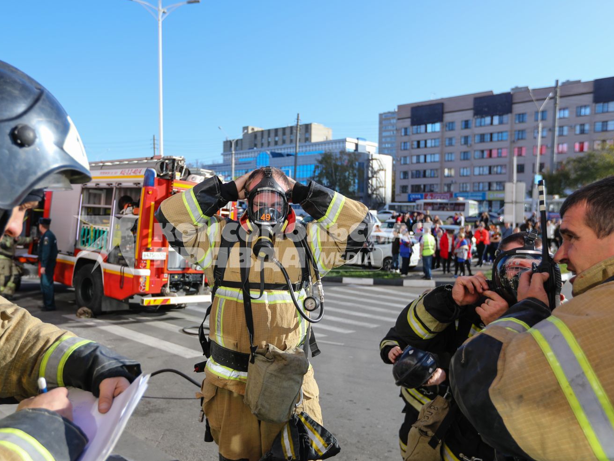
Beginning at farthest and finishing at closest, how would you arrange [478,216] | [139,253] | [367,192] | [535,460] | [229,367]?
[367,192]
[478,216]
[139,253]
[229,367]
[535,460]

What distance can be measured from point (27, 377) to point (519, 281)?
1.85m

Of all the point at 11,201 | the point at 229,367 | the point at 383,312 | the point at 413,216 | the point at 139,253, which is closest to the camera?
the point at 11,201

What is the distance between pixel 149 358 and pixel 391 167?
7765cm

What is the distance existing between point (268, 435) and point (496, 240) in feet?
59.5

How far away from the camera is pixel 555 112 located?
74.0 feet

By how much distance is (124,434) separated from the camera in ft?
13.4

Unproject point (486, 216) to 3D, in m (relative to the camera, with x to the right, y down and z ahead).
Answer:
(7.44, -0.55, 21.88)

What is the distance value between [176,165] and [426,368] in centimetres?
648

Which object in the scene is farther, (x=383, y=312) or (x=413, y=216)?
(x=413, y=216)

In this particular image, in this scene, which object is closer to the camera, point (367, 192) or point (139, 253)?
point (139, 253)

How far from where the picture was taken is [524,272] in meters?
2.04

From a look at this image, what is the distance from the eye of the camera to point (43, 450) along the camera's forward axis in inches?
39.7

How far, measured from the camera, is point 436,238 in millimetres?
17922

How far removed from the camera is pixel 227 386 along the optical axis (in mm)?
2655

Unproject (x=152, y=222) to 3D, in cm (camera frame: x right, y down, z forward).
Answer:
(-255, -13, 796)

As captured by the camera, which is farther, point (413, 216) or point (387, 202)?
point (387, 202)

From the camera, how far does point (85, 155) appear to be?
4.84ft

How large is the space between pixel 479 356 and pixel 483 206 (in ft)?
243

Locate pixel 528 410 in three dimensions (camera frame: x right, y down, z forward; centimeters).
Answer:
(56, 46, 132)

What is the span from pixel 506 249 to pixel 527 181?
66.7 metres

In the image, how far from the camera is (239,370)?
105 inches

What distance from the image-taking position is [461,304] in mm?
2628
